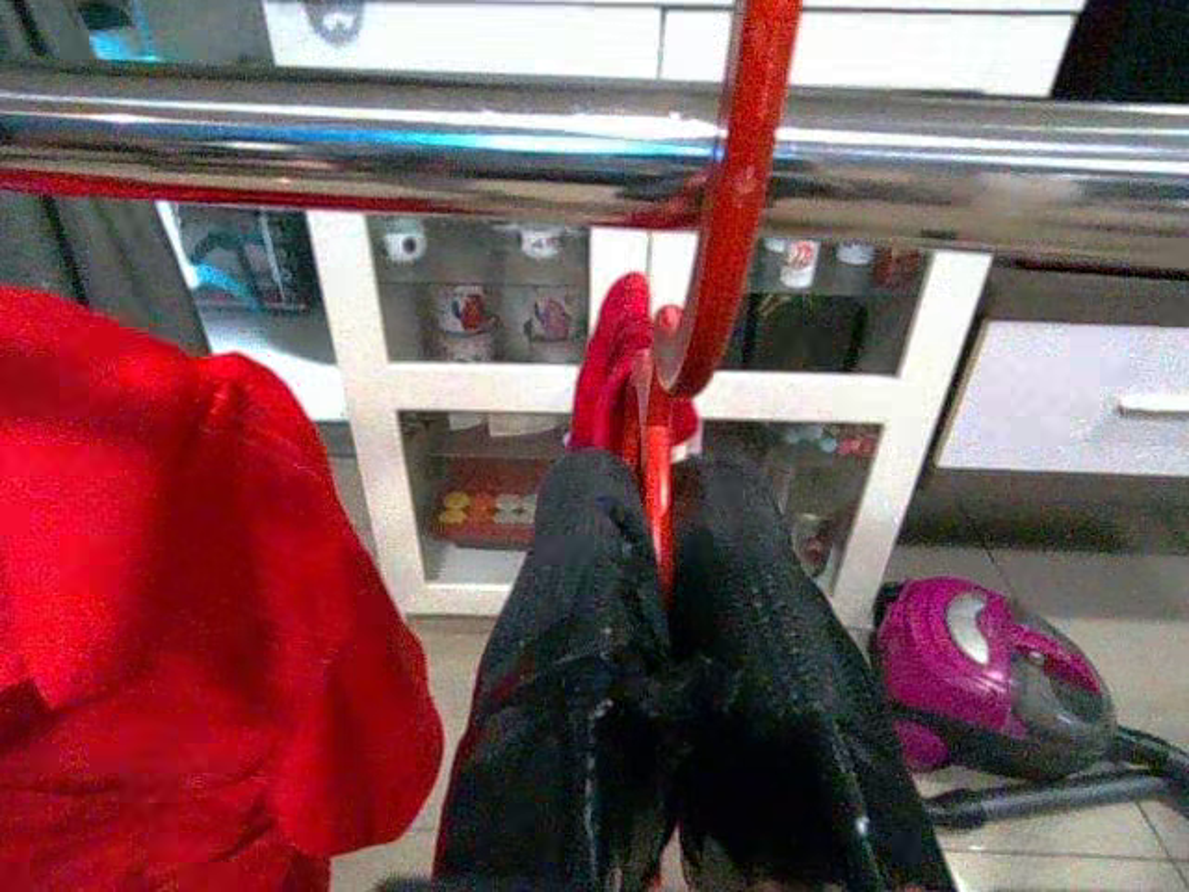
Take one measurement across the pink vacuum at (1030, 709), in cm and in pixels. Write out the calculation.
Physical size ≈ 23.1 cm
Opposite edges: (1020, 607), (1040, 811)
Size in pixels = √((1040 - 1020)² + (811 - 607)²) = 205 px
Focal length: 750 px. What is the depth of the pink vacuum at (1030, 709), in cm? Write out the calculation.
Distance from the camera = focal length · physical size / size in pixels = 750 · 23.1 / 205 = 84.5 cm
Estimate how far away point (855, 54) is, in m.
0.627
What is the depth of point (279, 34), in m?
0.631
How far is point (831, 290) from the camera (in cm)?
79.4
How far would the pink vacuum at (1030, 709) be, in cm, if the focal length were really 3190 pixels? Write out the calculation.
Distance from the camera = focal length · physical size / size in pixels = 3190 · 23.1 / 205 = 359.5 cm
